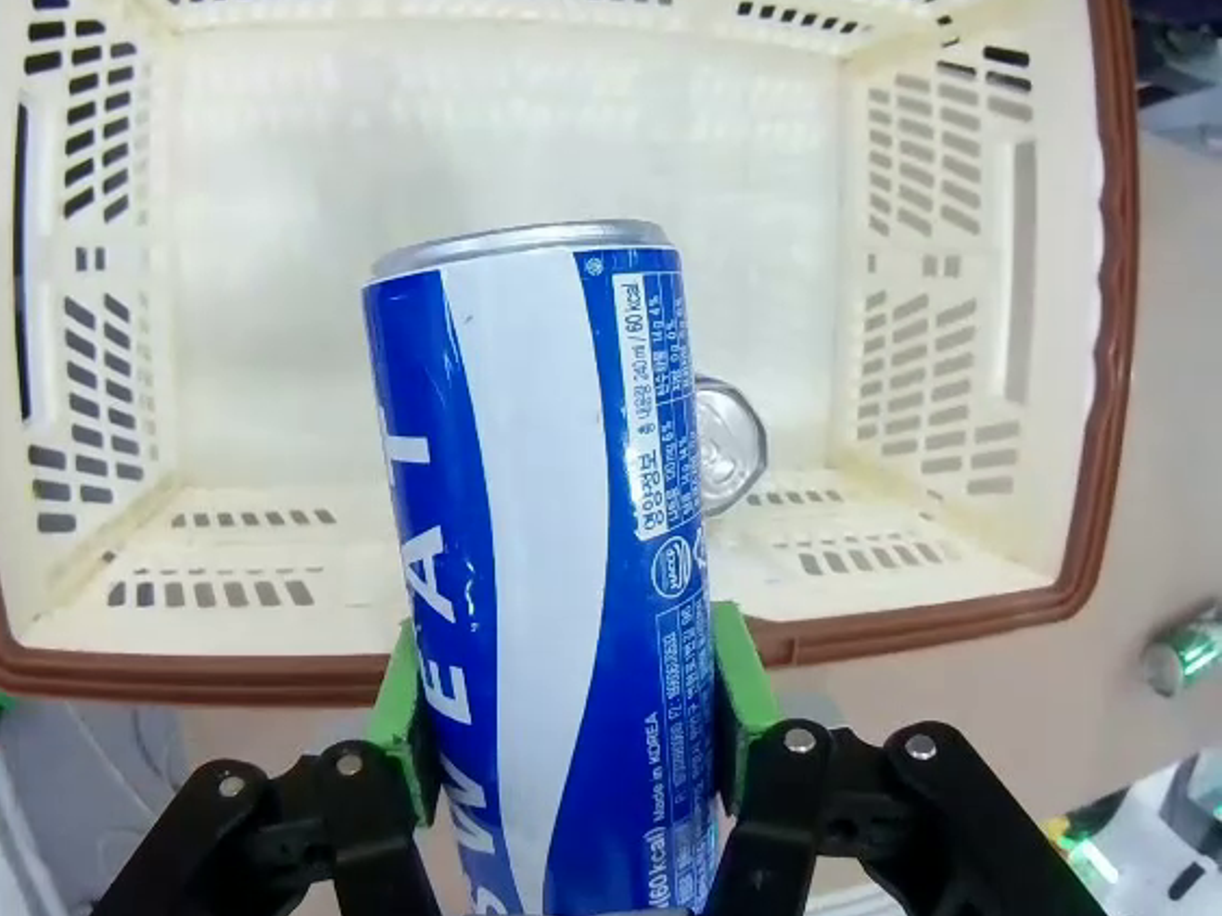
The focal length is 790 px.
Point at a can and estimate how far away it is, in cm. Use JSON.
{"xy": [530, 350], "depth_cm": 10.1}
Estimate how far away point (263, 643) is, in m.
0.218
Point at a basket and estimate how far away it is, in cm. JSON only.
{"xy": [187, 116], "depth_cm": 34.3}
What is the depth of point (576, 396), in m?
0.102
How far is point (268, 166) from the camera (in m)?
0.355
